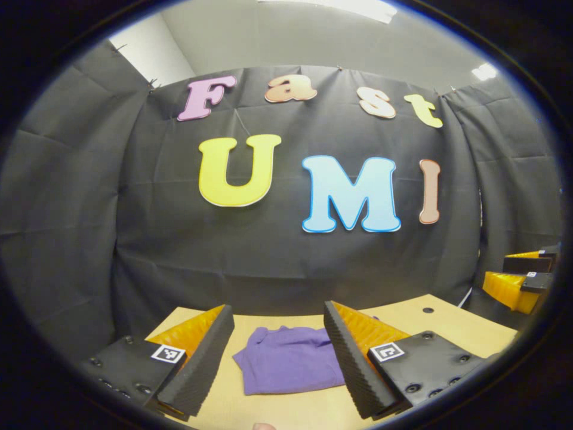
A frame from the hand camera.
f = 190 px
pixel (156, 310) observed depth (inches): 29
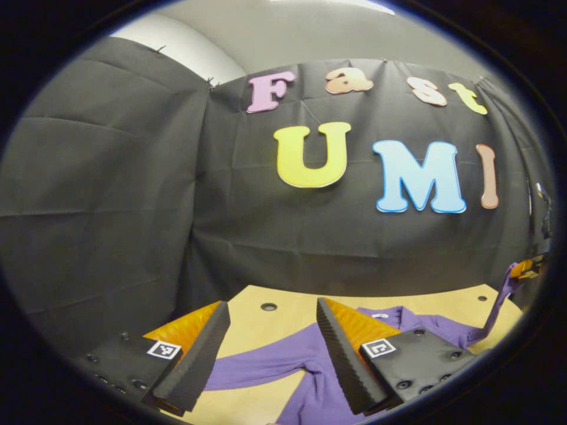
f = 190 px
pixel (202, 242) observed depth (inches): 40
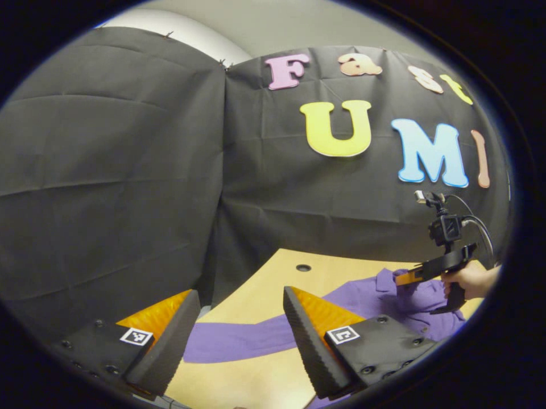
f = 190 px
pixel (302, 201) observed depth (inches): 36
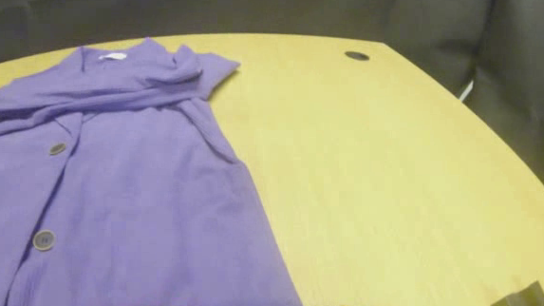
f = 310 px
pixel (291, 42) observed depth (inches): 25
